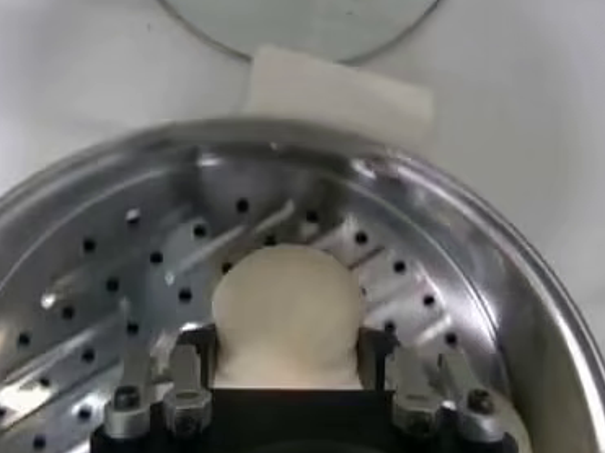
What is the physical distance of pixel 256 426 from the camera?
14.7 cm

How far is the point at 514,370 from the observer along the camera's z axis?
249 millimetres

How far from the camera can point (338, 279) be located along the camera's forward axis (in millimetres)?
233

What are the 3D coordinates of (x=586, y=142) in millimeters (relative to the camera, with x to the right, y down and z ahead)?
(231, -69, 452)

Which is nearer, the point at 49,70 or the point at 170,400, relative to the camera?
the point at 170,400

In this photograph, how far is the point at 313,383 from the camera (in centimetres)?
21.6

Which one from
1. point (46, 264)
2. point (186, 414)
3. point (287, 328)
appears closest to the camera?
point (186, 414)

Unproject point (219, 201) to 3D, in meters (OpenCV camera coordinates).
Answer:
(-0.041, -0.012, 0.259)

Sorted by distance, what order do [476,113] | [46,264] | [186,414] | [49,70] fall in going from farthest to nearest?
[476,113], [49,70], [46,264], [186,414]

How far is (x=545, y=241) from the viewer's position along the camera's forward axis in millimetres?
446

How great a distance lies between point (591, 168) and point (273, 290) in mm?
342

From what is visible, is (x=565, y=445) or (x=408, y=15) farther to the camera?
(x=408, y=15)

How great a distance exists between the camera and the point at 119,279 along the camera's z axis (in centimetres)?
25.6

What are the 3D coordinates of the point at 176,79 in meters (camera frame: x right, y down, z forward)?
(-0.097, -0.113, 0.401)

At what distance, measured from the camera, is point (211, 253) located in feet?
0.88

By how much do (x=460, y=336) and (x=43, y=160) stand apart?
31.4cm

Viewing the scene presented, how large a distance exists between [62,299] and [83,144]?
0.592 ft

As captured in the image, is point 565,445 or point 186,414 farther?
point 565,445

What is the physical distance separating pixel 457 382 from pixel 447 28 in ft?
1.13

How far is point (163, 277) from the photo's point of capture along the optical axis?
0.27 metres

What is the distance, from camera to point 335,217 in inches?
10.70

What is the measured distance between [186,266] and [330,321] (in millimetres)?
84

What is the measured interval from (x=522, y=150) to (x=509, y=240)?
26.2cm
